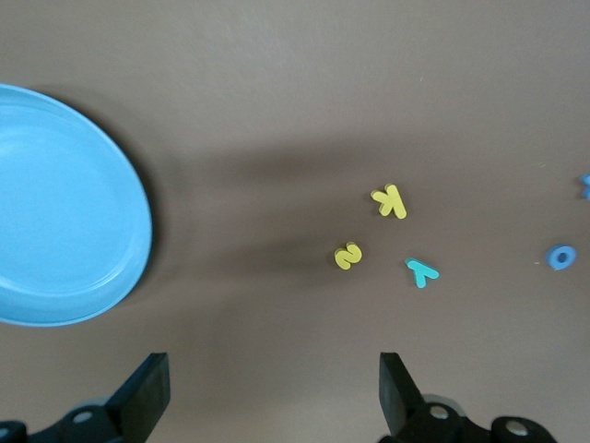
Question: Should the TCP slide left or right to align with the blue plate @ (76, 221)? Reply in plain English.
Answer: Confirmed: left.

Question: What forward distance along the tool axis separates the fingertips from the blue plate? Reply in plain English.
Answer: 14.0 cm more.

